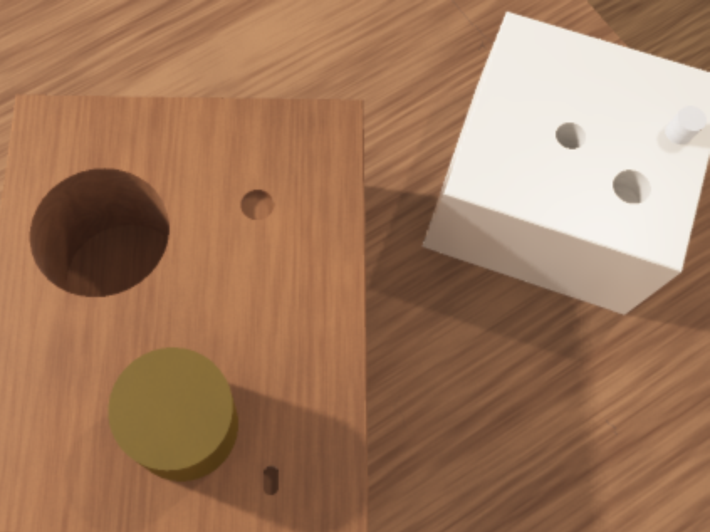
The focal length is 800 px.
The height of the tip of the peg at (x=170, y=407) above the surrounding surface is 26 mm.
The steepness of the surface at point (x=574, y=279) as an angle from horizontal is 90 degrees.
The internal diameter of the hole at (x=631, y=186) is 12 mm.
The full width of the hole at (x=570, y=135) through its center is 10 mm.
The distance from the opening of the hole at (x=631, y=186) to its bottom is 10 mm.
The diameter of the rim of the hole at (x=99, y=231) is 42 mm.
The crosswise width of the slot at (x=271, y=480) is 4 mm.
